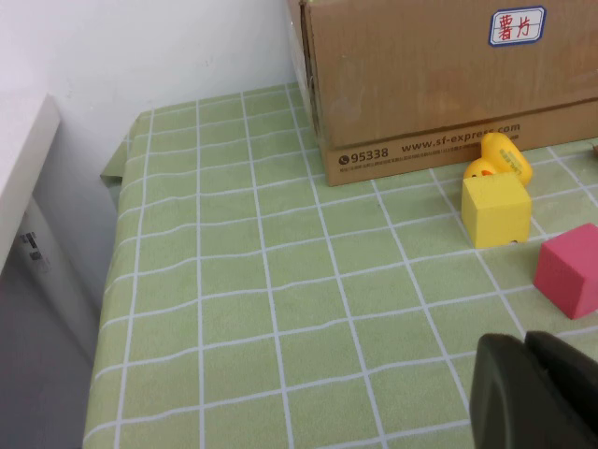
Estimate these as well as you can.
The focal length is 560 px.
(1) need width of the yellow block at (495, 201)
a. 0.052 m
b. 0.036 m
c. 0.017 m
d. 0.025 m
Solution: a. 0.052 m
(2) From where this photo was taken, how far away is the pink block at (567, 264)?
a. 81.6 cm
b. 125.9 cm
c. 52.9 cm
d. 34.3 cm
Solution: d. 34.3 cm
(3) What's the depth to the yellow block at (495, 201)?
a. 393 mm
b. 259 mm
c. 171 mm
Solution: a. 393 mm
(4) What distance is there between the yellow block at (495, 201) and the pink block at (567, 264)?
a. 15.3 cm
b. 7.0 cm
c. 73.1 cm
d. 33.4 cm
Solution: b. 7.0 cm
